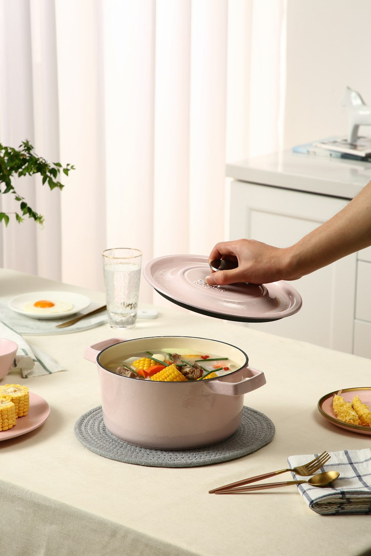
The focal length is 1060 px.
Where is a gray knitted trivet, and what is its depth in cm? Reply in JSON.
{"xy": [194, 457], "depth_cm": 153.7}
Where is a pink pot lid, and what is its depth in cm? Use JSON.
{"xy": [218, 298], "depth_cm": 159.7}
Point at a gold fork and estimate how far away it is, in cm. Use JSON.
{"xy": [296, 470], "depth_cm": 147.6}
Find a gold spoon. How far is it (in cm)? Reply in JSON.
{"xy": [312, 481], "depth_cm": 145.1}
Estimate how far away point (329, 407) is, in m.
1.70
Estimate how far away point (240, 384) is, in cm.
152.5
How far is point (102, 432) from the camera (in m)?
1.62
